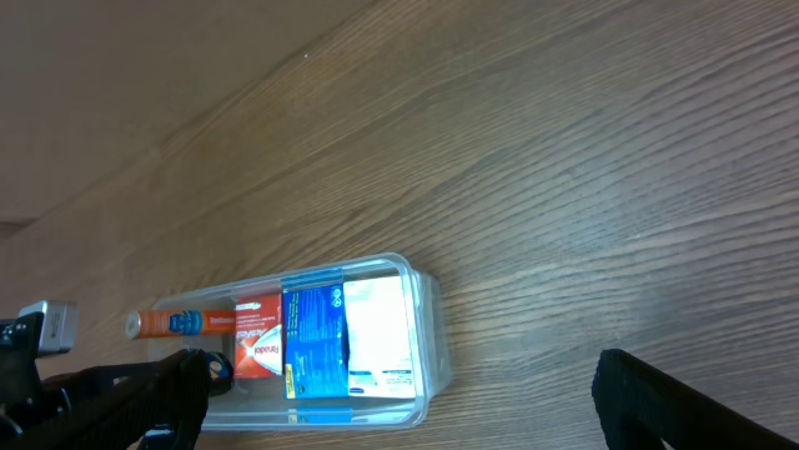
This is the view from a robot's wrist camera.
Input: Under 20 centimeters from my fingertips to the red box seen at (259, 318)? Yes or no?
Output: no
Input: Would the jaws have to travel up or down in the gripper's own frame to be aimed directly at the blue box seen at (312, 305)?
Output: down
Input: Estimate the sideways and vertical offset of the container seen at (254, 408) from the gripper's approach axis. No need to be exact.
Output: 15 centimeters left, then 29 centimeters down
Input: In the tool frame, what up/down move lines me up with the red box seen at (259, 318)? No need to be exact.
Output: 22 centimeters down
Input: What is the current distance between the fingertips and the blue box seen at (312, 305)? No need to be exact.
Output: around 35 centimeters
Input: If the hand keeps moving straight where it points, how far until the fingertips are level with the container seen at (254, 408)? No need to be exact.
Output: around 24 centimeters
